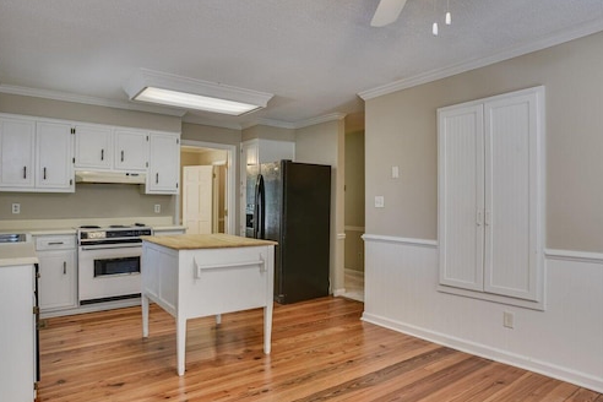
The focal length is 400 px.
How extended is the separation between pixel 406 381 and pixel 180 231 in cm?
320

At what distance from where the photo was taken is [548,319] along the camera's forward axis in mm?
2738

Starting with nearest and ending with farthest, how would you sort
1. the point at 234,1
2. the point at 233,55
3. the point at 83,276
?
the point at 234,1
the point at 233,55
the point at 83,276

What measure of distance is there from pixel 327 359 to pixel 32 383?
1.87 meters

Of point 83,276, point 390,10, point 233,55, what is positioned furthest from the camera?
point 83,276

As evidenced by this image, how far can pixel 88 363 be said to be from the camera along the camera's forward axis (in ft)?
9.82

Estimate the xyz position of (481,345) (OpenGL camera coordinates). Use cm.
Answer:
(144, -115, -311)

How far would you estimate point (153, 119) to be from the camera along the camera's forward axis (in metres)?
4.97

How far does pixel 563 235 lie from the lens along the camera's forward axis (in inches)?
105

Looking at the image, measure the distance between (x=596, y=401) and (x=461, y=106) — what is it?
7.41 feet

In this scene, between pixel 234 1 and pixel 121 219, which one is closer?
pixel 234 1

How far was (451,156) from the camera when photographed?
10.9 feet

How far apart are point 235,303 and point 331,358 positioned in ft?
2.81

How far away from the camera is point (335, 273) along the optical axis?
5.17 meters

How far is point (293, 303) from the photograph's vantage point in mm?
4787

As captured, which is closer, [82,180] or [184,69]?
[184,69]

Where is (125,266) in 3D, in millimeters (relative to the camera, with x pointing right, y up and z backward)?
(-1963, -734, -4508)

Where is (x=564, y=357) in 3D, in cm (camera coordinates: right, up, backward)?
(181, -107, -265)

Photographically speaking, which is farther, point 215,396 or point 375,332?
point 375,332

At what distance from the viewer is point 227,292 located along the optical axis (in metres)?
2.99

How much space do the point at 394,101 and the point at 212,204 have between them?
12.4 feet

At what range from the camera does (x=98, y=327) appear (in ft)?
12.6

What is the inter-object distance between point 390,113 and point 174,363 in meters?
2.95
